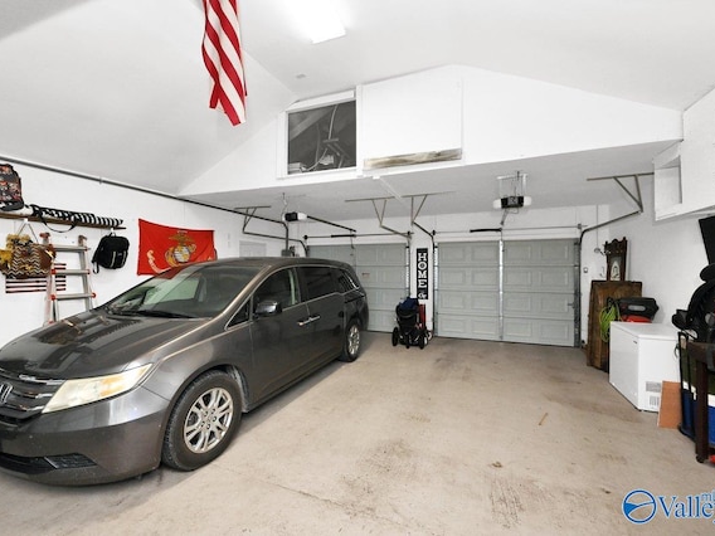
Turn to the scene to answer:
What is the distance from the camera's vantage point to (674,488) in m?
2.00

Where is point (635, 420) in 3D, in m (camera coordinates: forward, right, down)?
(2.89, 2.54, 1.40)

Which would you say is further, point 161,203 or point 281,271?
point 161,203

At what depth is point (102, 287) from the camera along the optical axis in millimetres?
3913

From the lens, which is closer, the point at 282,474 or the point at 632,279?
the point at 282,474

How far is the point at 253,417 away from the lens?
9.35 feet

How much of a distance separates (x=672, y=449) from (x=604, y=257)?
402 centimetres

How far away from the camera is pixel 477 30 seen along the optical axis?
2637 millimetres

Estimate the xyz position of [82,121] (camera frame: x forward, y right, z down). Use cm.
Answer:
(306, -281, -150)

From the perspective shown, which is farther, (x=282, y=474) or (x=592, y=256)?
(x=592, y=256)

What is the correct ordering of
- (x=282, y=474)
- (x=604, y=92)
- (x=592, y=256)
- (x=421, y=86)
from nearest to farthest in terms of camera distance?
(x=282, y=474) → (x=604, y=92) → (x=421, y=86) → (x=592, y=256)

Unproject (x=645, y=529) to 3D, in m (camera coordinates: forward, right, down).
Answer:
(1.68, 1.53, 1.39)

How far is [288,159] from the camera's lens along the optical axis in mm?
4167

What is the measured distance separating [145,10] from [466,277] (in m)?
6.02

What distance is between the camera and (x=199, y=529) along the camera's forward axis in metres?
1.61

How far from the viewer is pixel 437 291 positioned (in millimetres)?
6527

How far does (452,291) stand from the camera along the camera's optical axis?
6.45m

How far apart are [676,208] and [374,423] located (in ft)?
11.5

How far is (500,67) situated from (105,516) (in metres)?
4.65

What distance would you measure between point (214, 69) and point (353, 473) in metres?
3.24

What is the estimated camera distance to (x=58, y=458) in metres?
1.68

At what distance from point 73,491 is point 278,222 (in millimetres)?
6035

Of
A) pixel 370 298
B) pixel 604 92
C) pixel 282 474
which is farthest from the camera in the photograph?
pixel 370 298
